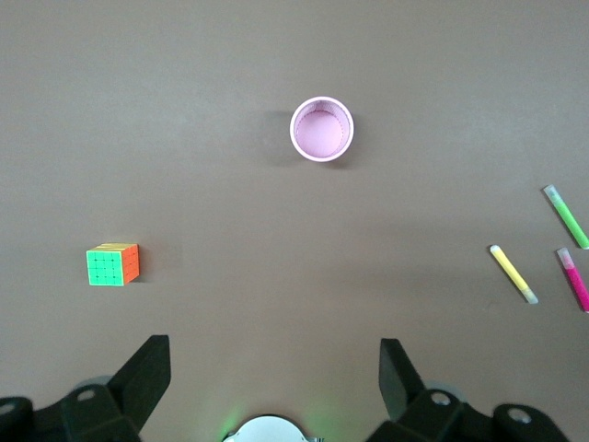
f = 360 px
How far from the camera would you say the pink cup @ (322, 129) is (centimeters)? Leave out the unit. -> 58.9
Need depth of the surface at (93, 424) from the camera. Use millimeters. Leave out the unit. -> 89
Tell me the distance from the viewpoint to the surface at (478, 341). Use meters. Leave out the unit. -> 0.655
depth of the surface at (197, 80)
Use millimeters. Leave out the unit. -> 586
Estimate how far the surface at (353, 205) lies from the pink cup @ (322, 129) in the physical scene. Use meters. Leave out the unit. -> 0.139
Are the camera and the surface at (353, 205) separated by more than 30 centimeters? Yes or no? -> yes
